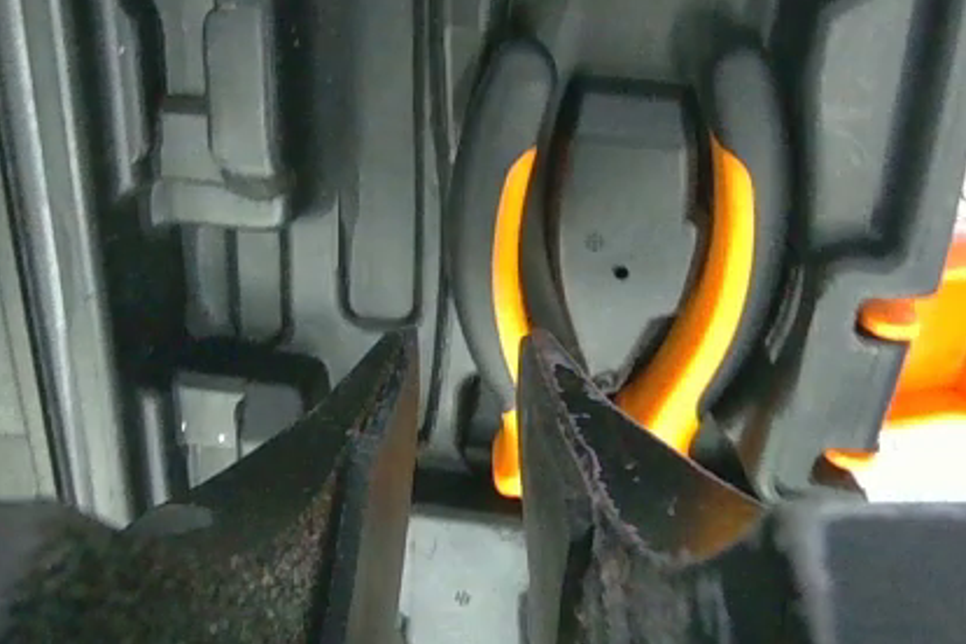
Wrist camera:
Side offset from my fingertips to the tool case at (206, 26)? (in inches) My estimate is 1.6 inches left.
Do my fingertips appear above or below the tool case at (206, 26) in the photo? The fingertips appear below the tool case at (206, 26) in the photo.
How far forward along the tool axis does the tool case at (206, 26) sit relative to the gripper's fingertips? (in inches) 1.4 inches from the fingertips.
